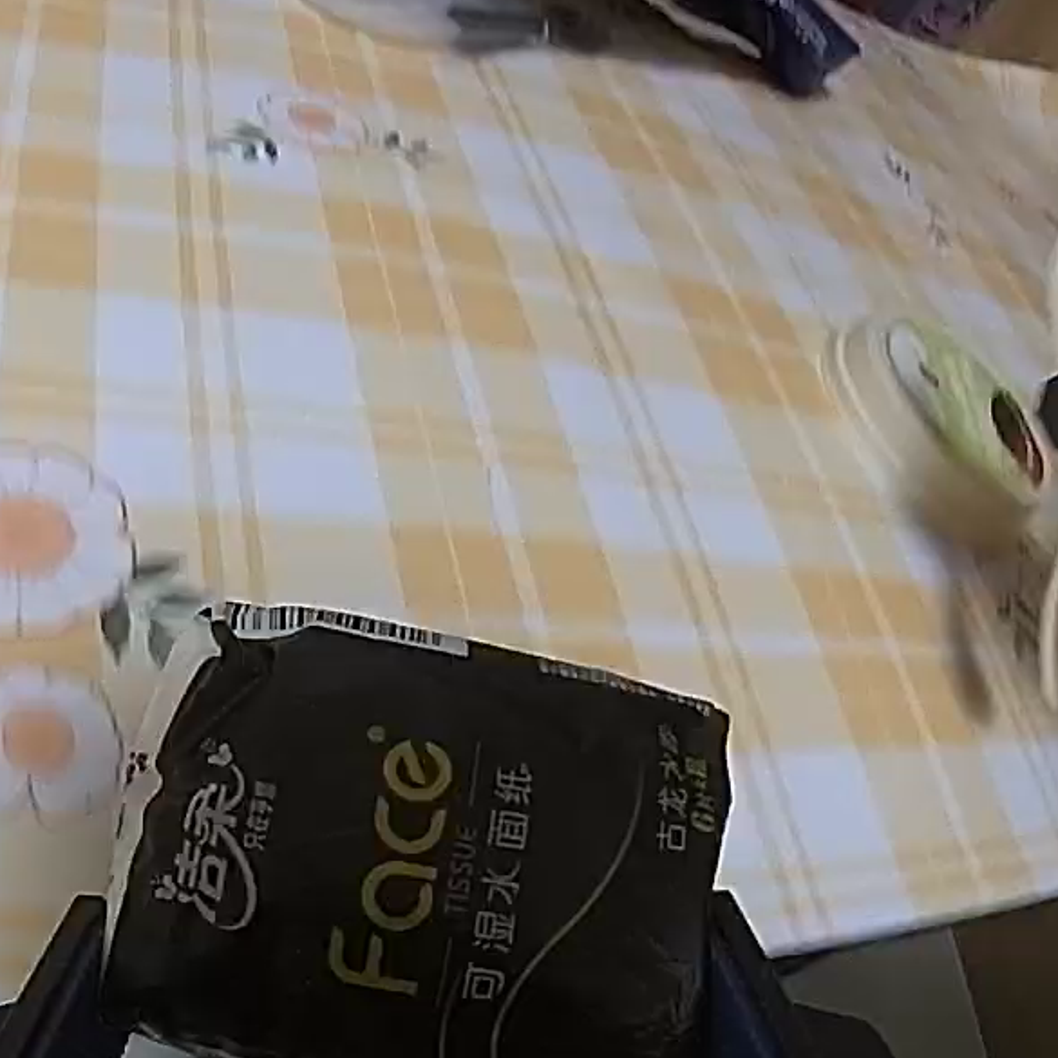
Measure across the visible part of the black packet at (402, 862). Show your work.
Actual span: about 5.8 cm
Edge pixels: (125, 802), (703, 929)
Span in the image = sqrt((703 - 125)^2 + (929 - 802)^2) = 592 px
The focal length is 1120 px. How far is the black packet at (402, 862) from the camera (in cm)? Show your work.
Distance from the camera = focal length * actual span / span in the image = 1120 * 5.8 / 592 = 11.0 cm
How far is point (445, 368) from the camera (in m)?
0.248
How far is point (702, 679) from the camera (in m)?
0.227
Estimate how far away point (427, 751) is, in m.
0.107
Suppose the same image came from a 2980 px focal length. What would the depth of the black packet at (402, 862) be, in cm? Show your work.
Distance from the camera = focal length * actual span / span in the image = 2980 * 5.8 / 592 = 29.2 cm
